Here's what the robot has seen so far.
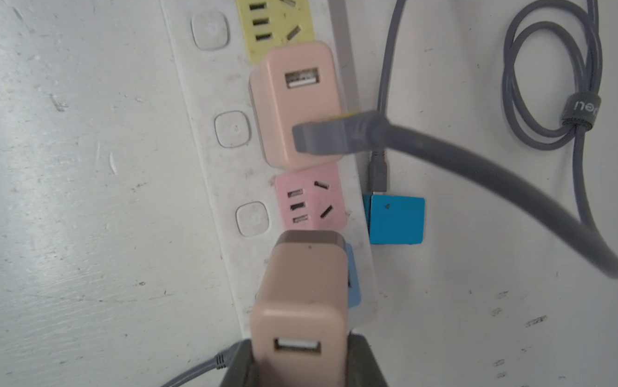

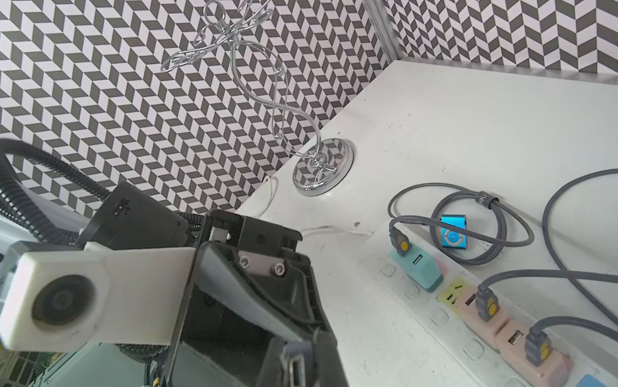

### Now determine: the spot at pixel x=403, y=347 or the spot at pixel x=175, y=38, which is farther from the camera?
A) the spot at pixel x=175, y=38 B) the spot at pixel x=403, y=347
A) the spot at pixel x=175, y=38

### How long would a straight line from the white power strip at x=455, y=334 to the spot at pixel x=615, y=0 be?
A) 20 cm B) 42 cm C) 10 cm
B) 42 cm

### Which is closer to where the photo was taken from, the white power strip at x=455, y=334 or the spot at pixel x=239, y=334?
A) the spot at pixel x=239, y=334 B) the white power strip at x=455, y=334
A) the spot at pixel x=239, y=334

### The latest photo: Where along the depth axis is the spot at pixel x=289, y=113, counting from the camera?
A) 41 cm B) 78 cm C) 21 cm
B) 78 cm

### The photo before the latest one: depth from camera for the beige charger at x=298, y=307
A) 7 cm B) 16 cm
A) 7 cm

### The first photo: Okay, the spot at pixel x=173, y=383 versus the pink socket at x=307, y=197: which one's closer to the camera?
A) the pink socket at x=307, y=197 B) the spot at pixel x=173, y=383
A) the pink socket at x=307, y=197

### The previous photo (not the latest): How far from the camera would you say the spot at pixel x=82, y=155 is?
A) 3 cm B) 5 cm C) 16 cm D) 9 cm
C) 16 cm

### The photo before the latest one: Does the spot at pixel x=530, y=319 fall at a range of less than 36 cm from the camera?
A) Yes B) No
A) Yes

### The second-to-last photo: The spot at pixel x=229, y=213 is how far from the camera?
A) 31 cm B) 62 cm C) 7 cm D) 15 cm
D) 15 cm

